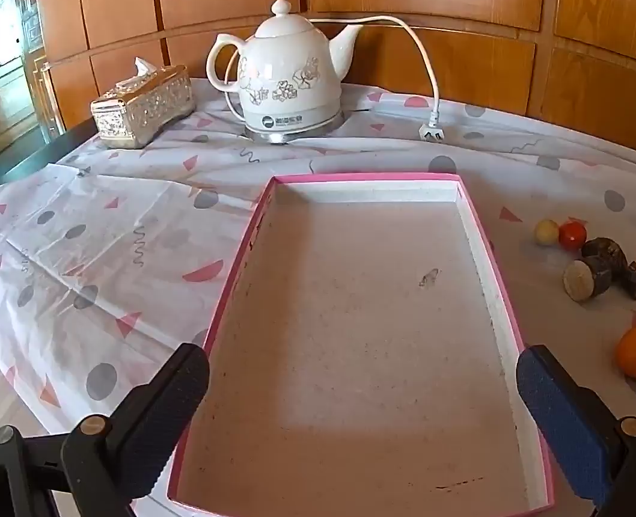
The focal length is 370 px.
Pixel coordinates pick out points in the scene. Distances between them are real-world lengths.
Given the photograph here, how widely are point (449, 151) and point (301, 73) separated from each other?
0.21 m

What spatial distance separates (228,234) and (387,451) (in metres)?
0.24

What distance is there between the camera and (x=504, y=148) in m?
0.43

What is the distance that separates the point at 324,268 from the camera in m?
0.30

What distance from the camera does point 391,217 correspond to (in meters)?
0.34

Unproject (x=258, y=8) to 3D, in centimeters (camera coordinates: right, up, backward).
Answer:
(-12.0, 44.1, -54.7)

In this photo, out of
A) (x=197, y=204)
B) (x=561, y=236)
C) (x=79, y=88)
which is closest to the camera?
(x=561, y=236)

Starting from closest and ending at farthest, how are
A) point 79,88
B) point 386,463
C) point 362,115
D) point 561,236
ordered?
point 386,463 < point 561,236 < point 362,115 < point 79,88

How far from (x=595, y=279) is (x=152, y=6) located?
0.92 m

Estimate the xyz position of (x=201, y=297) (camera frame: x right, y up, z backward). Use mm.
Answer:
(-95, -32, -289)

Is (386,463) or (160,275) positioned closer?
(386,463)

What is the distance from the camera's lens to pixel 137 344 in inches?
10.07

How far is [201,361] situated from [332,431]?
12.5cm

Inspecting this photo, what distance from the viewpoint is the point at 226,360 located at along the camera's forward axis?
0.24 m

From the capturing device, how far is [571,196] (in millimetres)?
344

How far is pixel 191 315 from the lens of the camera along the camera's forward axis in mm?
274

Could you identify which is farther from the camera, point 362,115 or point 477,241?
point 362,115

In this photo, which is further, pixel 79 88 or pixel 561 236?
pixel 79 88

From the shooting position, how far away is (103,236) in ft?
1.22

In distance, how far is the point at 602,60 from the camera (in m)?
0.35

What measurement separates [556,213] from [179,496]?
40.9 centimetres

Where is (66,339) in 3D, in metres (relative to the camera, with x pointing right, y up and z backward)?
(-0.221, -0.072, -0.263)

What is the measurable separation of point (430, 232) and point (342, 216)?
83mm
